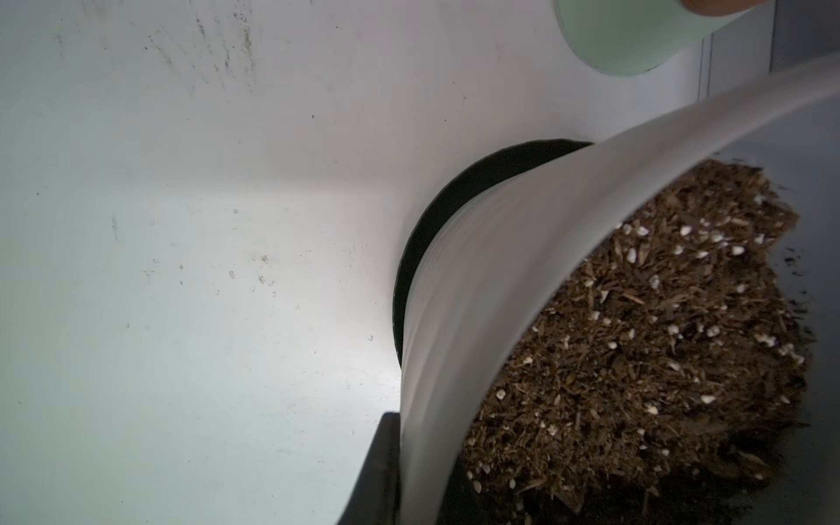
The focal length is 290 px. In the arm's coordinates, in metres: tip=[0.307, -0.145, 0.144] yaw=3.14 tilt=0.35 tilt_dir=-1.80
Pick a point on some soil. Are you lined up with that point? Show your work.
Soil: pixel (637, 411)
Where the gripper would land: (402, 305)
Error right in the picture ≈ 0.107 m
Error up in the picture ≈ -0.023 m
Picture right, in the arm's axes = (cos(yaw), sin(yaw)) = (cos(3.14), sin(3.14)) = (-1.000, 0.002)
Picture up, in the arm's axes = (-sin(yaw), cos(yaw)) = (-0.002, -1.000)
Move = error right · picture right + error up · picture up = 0.107 · (-1.000, 0.002) + (-0.023) · (-0.002, -1.000) = (-0.107, 0.023) m
Target = tip + move = (0.307, -0.145) + (-0.107, 0.023) = (0.200, -0.122) m
Distance to move = √((-0.107)² + 0.023²) = 0.109 m
Lined up (within 0.02 m)? 0.109 ≥ 0.02, so no
